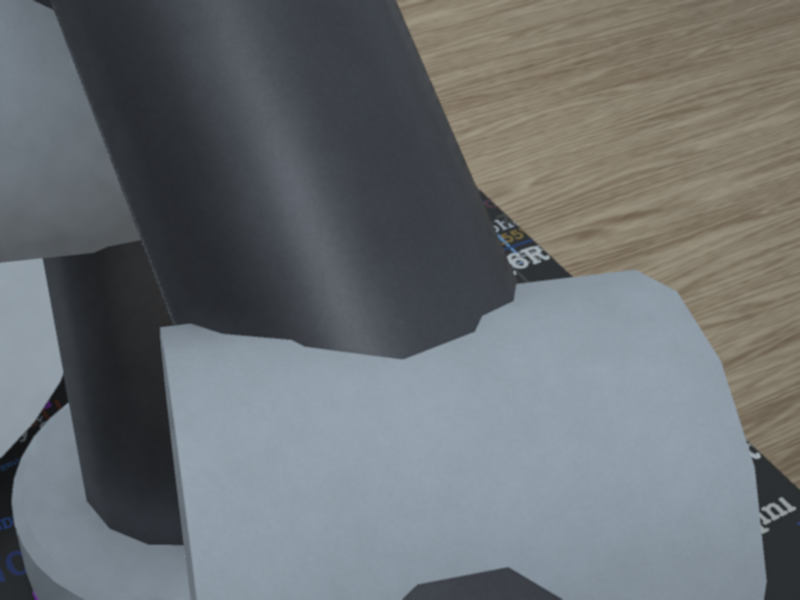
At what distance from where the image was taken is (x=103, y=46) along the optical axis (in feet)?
0.84

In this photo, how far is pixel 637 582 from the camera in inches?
8.82

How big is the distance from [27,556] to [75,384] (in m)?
0.08

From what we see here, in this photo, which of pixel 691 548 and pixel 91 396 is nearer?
pixel 691 548

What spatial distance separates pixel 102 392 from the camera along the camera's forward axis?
39.4cm

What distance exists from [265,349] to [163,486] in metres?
0.20

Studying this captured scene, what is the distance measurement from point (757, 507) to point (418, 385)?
0.214 ft

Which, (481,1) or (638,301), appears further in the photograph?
(481,1)

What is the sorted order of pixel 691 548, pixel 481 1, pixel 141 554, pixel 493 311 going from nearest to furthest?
pixel 691 548 → pixel 493 311 → pixel 141 554 → pixel 481 1

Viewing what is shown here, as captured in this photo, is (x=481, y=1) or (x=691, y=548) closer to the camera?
(x=691, y=548)

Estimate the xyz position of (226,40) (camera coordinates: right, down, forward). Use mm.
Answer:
(-34, -50, 246)

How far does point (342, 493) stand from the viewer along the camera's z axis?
8.51 inches

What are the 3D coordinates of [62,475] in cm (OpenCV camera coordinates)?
(-12.2, 6.4, 45.9)

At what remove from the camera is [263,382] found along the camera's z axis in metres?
0.23

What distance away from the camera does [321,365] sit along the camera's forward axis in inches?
9.12

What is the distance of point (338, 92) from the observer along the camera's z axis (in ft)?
0.81

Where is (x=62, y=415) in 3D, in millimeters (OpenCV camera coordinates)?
(-129, 44, 481)

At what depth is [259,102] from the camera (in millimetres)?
243

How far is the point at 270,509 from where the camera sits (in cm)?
21.3

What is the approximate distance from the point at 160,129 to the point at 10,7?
0.09 metres

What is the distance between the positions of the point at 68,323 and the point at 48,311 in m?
0.17

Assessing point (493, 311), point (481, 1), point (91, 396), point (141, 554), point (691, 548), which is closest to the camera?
point (691, 548)

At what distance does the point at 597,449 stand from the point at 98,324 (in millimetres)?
195
